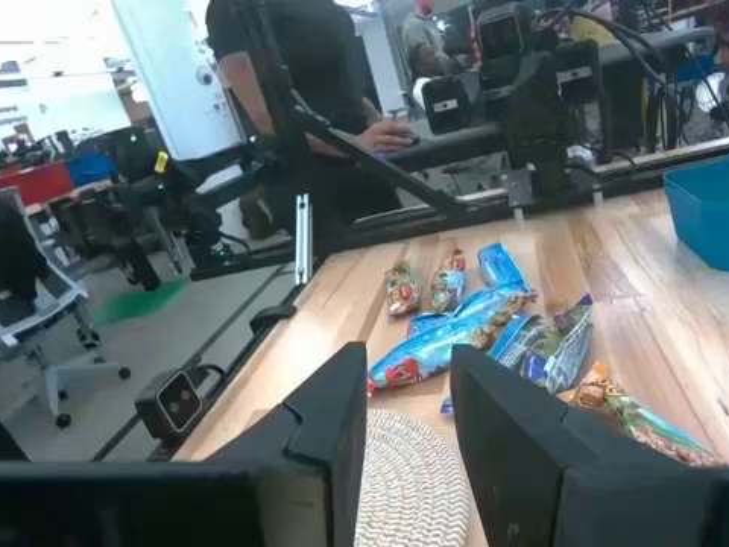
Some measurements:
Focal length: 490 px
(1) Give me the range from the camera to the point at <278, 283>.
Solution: I'd estimate 78.3 cm.
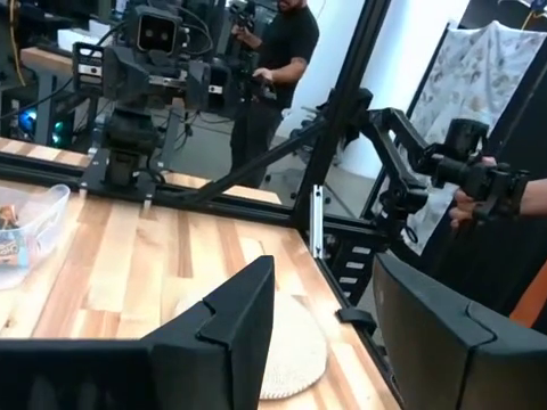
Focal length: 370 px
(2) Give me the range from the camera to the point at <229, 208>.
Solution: I'd estimate 75.4 cm.
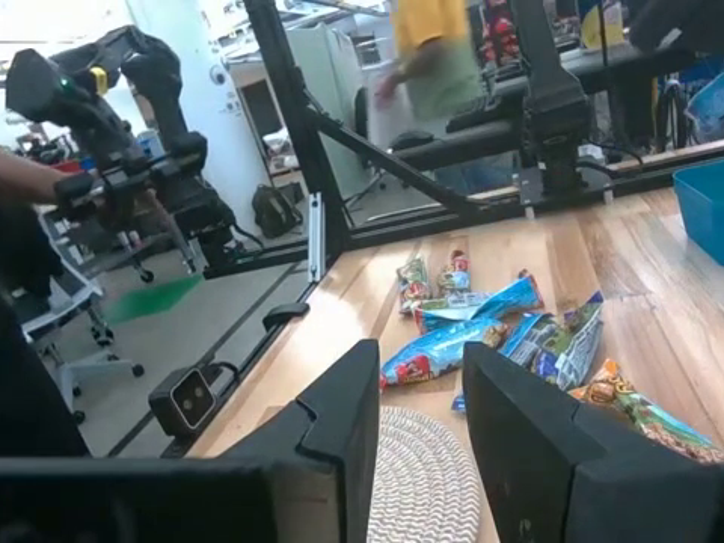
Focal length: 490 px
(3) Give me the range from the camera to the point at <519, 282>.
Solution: I'd estimate 45.6 cm.
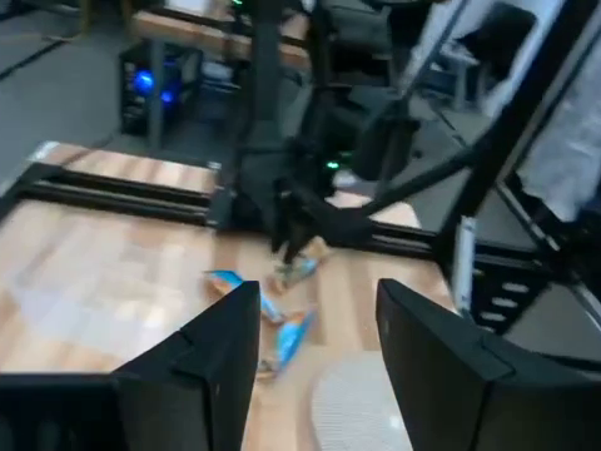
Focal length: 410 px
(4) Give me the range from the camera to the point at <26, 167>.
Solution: I'd estimate 67.1 cm.
